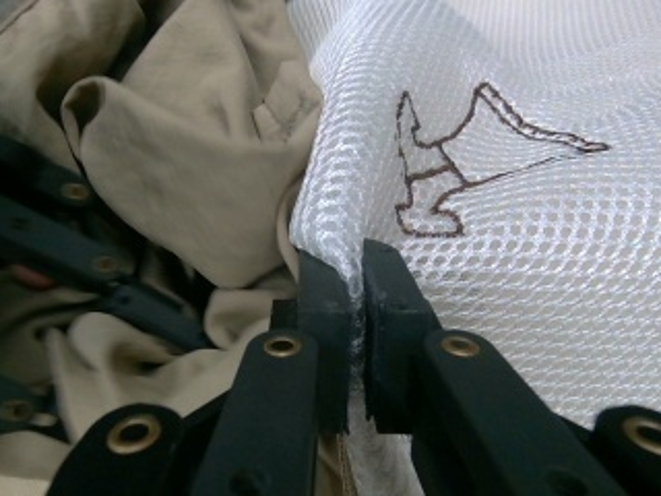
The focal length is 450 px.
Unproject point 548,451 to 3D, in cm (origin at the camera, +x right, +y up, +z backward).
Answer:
(2.5, -2.4, -5.3)

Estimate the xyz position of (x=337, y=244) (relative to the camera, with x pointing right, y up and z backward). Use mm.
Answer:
(1, 1, -94)

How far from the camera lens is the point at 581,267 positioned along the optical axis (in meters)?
0.104

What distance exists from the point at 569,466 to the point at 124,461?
0.051 meters

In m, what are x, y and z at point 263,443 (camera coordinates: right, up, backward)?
(-0.008, -0.024, -0.054)

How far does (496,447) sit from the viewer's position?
0.054 meters

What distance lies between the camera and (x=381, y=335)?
7.8cm

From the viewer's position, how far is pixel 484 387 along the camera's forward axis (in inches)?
2.50

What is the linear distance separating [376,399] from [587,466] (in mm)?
36

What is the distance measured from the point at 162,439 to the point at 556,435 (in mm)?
49

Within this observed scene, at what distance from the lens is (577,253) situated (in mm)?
104

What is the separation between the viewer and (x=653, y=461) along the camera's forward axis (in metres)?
0.055

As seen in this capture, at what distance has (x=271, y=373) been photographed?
0.065m

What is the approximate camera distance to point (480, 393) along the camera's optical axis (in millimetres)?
63

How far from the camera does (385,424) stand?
0.082m
